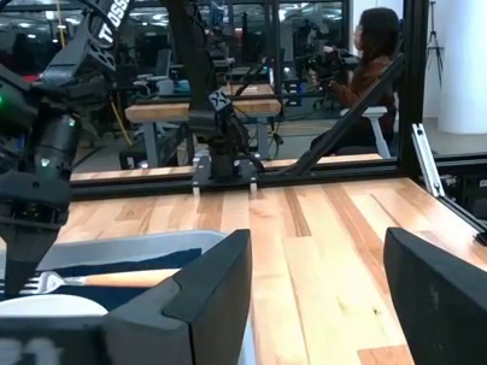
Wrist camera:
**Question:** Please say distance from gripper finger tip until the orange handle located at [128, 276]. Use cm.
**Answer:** 39.8 centimetres.

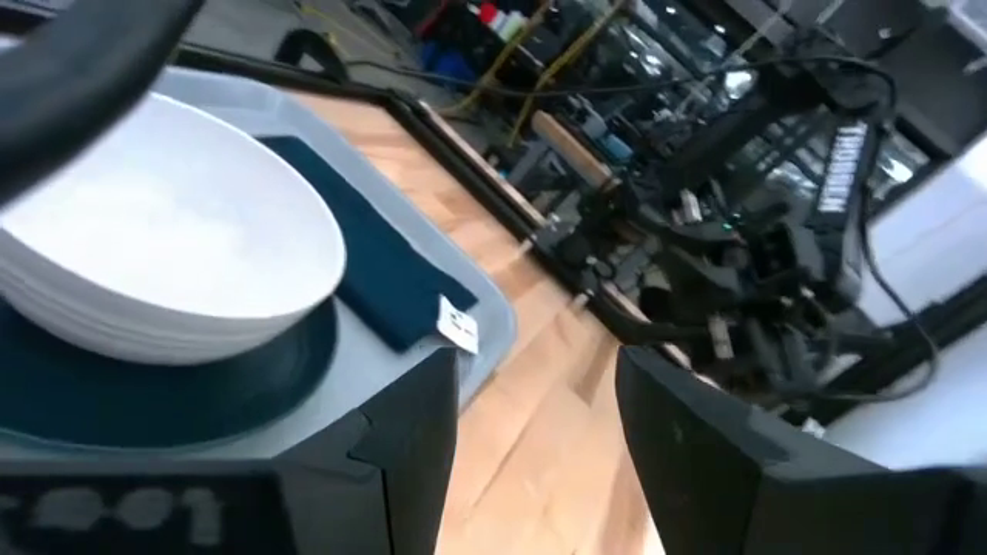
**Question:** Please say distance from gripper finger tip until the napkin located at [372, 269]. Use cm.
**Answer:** 31.4 centimetres.

